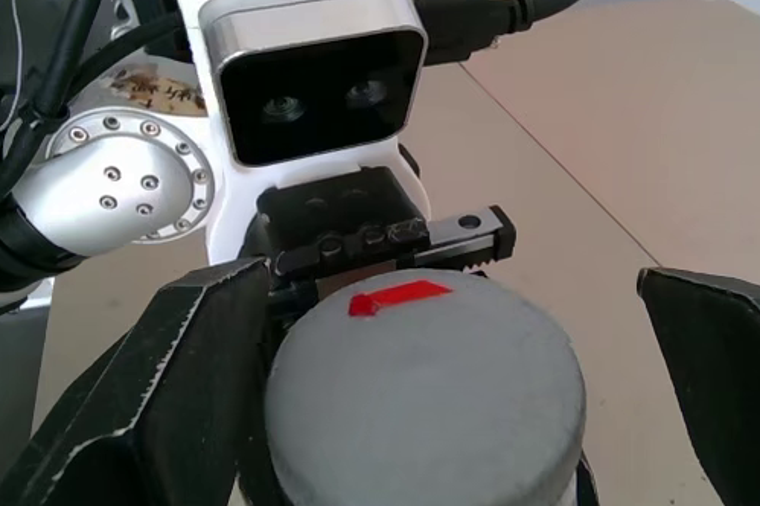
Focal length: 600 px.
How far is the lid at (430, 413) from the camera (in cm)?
8.1
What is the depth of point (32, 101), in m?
0.145
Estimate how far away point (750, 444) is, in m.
0.075
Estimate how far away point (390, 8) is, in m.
0.108
